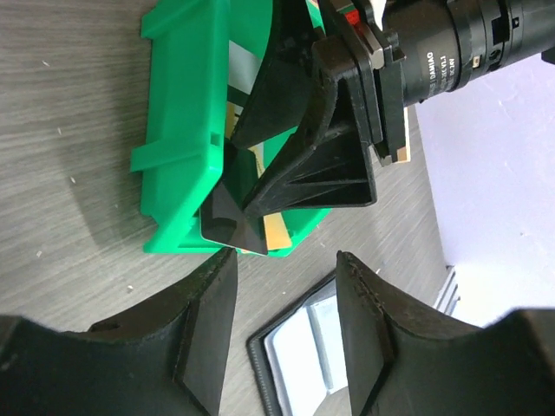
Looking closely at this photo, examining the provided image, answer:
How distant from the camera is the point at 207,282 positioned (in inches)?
4.08

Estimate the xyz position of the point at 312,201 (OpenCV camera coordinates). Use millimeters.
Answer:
(21, -4, 226)

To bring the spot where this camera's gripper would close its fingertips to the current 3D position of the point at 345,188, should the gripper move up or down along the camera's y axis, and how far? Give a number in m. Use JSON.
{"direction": "up", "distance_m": 0.030}

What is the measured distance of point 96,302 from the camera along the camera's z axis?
21.4 cm

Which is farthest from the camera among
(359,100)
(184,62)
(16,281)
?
(184,62)

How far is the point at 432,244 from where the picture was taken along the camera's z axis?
2.185ft

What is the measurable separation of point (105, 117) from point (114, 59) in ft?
0.13

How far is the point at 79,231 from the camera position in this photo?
210mm

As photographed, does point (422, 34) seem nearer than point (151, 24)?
Yes

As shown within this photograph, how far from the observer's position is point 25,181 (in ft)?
0.63

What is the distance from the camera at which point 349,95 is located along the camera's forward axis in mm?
147

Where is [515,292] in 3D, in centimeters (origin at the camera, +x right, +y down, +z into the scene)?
(45.9, 16.3, 69.8)

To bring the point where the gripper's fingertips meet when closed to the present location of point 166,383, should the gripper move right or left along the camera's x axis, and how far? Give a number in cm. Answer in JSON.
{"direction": "left", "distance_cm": 2.3}

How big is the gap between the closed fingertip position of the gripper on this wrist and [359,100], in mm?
69

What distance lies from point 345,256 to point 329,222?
0.28m

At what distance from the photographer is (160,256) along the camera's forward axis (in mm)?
247

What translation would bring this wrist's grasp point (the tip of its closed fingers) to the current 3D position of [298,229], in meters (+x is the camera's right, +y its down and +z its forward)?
(0.013, -0.003, 0.126)

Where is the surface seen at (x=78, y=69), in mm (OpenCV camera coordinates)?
(-113, -79, 216)

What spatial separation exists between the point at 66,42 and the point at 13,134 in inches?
2.44

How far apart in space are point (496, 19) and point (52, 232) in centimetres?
24.3

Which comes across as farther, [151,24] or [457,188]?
[457,188]

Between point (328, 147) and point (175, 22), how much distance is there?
0.13 m

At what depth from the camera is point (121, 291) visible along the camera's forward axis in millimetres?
225

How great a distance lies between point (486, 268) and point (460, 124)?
0.945 feet

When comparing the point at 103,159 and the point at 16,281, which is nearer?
the point at 16,281

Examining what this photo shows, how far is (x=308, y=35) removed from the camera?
0.689 feet

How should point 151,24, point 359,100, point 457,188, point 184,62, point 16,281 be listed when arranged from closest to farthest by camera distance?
point 359,100 → point 16,281 → point 184,62 → point 151,24 → point 457,188
